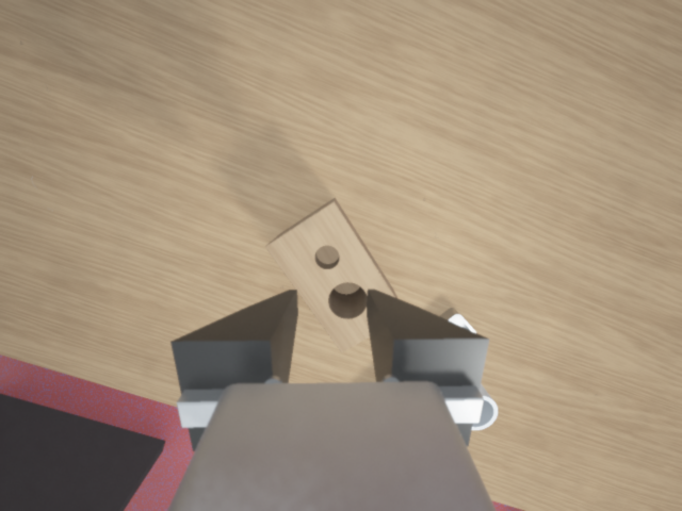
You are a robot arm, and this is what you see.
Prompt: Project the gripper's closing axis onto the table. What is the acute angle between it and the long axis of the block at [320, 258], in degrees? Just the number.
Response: 57

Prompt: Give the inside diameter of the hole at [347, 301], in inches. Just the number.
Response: 1.0

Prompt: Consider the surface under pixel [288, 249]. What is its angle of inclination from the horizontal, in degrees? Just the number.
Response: 0

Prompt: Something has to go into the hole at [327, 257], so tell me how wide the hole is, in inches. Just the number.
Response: 0.6

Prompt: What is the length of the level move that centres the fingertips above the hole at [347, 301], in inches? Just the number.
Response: 0.7

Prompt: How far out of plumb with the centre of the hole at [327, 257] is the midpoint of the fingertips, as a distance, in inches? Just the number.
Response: 0.6

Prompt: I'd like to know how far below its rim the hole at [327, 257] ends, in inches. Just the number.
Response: 0.6

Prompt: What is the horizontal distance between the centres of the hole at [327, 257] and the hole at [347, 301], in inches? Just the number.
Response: 1.3

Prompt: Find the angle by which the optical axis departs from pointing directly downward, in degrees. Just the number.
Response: 14

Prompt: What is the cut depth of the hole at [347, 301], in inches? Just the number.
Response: 1.9

